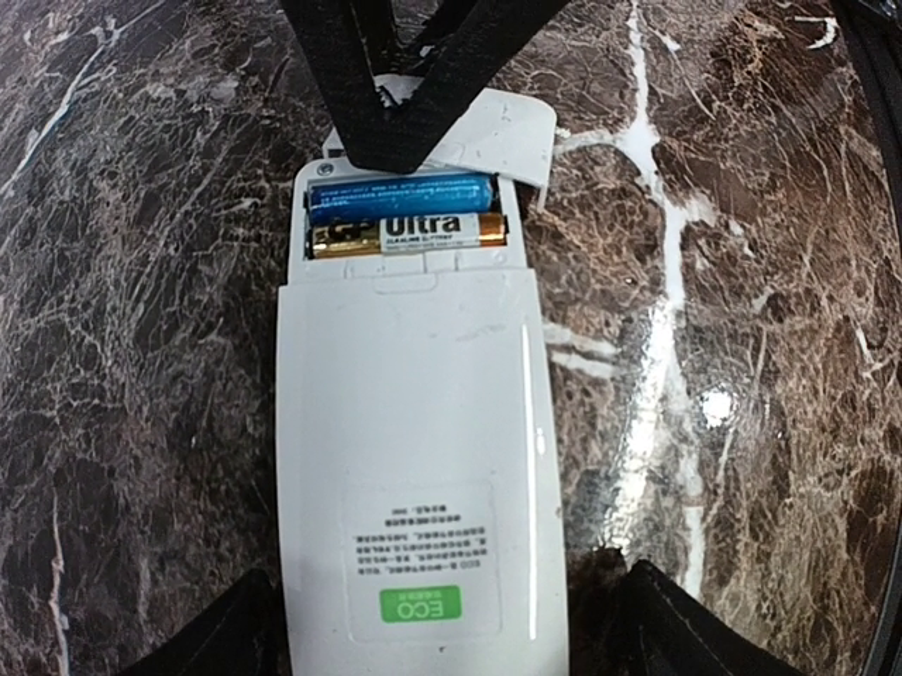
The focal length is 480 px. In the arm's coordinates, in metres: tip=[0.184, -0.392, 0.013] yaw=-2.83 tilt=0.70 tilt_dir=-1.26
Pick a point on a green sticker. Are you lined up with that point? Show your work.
Green sticker: pixel (420, 609)
Going straight down, the gripper lands at: (450, 595)
Offset right in the picture ≈ -0.005 m
Offset up in the picture ≈ 0.001 m
Picture right, in the arm's axes = (cos(yaw), sin(yaw)) = (cos(-2.83), sin(-2.83)) = (-0.952, -0.307)
Picture up, in the arm's axes = (-sin(yaw), cos(yaw)) = (0.307, -0.952)
Move = offset right × picture right + offset up × picture up = -0.005 × (-0.952, -0.307) + 0.001 × (0.307, -0.952) = (0.005, 0.001) m
Goal = tip + move = (0.184, -0.392) + (0.005, 0.001) = (0.189, -0.391) m
Distance to move = √(0.005² + 0.001²) = 0.005 m
Lined up (within 0.02 m)? 0.005 < 0.02, so yes
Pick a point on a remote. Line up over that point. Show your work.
Remote: pixel (416, 424)
Going straight down, the gripper lands at: (450, 595)
Offset right in the picture ≈ -0.005 m
Offset up in the picture ≈ 0.035 m
Picture right, in the arm's axes = (cos(yaw), sin(yaw)) = (cos(-2.83), sin(-2.83)) = (-0.952, -0.307)
Picture up, in the arm's axes = (-sin(yaw), cos(yaw)) = (0.307, -0.952)
Move = offset right × picture right + offset up × picture up = -0.005 × (-0.952, -0.307) + 0.035 × (0.307, -0.952) = (0.016, -0.032) m
Goal = tip + move = (0.184, -0.392) + (0.016, -0.032) = (0.200, -0.424) m
Distance to move = √(0.016² + (-0.032)²) = 0.036 m
Lined up before moving (within 0.02 m)? 0.036 ≥ 0.02, so no
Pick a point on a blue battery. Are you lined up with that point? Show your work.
Blue battery: pixel (402, 195)
Going straight down, the gripper lands at: (450, 595)
Offset right in the picture ≈ -0.008 m
Offset up in the picture ≈ 0.087 m
Picture right, in the arm's axes = (cos(yaw), sin(yaw)) = (cos(-2.83), sin(-2.83)) = (-0.952, -0.307)
Picture up, in the arm's axes = (-sin(yaw), cos(yaw)) = (0.307, -0.952)
Move = offset right × picture right + offset up × picture up = -0.008 × (-0.952, -0.307) + 0.087 × (0.307, -0.952) = (0.034, -0.080) m
Goal = tip + move = (0.184, -0.392) + (0.034, -0.080) = (0.218, -0.472) m
Distance to move = √(0.034² + (-0.080)²) = 0.087 m
Lined up (within 0.02 m)? 0.087 ≥ 0.02, so no
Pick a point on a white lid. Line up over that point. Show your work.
White lid: pixel (493, 135)
Going straight down, the gripper lands at: (450, 595)
Offset right in the picture ≈ 0.013 m
Offset up in the picture ≈ 0.104 m
Picture right, in the arm's axes = (cos(yaw), sin(yaw)) = (cos(-2.83), sin(-2.83)) = (-0.952, -0.307)
Picture up, in the arm's axes = (-sin(yaw), cos(yaw)) = (0.307, -0.952)
Move = offset right × picture right + offset up × picture up = 0.013 × (-0.952, -0.307) + 0.104 × (0.307, -0.952) = (0.020, -0.103) m
Goal = tip + move = (0.184, -0.392) + (0.020, -0.103) = (0.204, -0.495) m
Distance to move = √(0.020² + (-0.103)²) = 0.105 m
Lined up before moving (within 0.02 m)? 0.105 ≥ 0.02, so no
